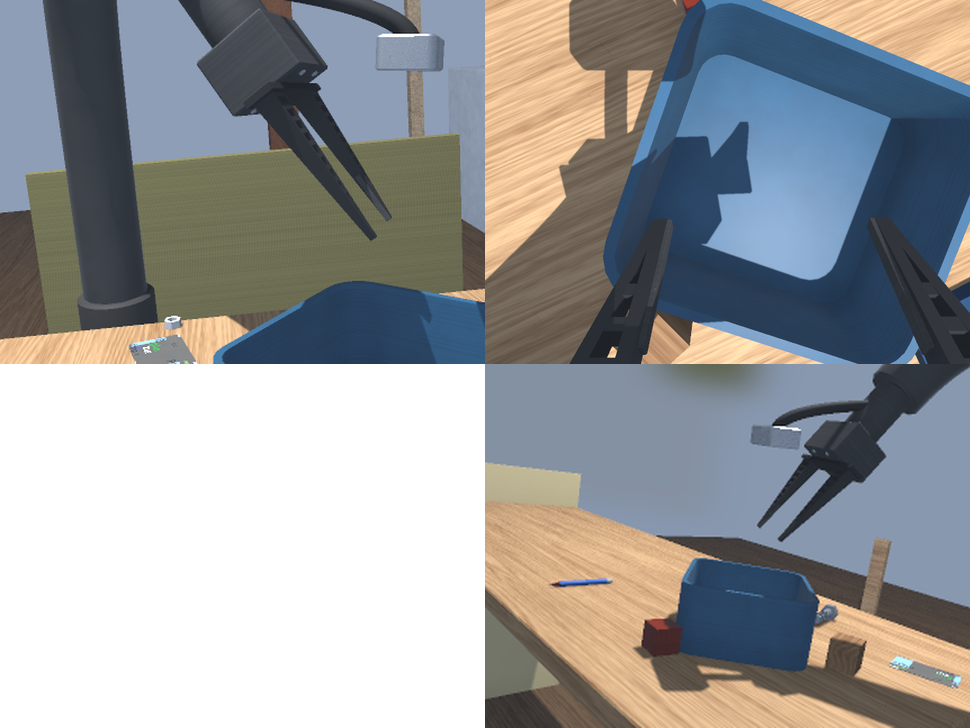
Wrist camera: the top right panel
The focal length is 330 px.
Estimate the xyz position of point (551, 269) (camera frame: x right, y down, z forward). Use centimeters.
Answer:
(-13.8, 6.8, 25.8)

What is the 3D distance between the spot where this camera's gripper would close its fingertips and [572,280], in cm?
21.4

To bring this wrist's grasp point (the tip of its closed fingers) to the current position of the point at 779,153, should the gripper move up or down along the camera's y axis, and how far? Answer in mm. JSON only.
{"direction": "up", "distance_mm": 36}

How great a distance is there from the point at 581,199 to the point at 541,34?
0.13 meters

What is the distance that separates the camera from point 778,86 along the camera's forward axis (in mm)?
253

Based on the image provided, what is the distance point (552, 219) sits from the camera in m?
0.26

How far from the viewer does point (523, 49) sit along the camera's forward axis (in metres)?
0.25

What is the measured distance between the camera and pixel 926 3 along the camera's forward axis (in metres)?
0.26

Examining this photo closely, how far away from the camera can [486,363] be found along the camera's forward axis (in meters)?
0.26

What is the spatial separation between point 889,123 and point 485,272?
33.7cm

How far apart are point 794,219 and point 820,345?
0.316 ft

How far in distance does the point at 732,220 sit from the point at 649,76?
12.8 centimetres

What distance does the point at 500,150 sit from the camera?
0.25 metres

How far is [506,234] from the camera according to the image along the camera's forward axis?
0.836ft

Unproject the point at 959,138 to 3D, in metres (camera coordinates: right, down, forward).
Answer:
(0.144, -0.027, 0.201)

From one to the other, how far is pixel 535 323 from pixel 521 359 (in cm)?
3.2

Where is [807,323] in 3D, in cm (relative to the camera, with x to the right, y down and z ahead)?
(5.3, 9.3, 21.6)

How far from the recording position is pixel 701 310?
18.1 cm

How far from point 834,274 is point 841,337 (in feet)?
0.20

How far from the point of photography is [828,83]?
235 mm
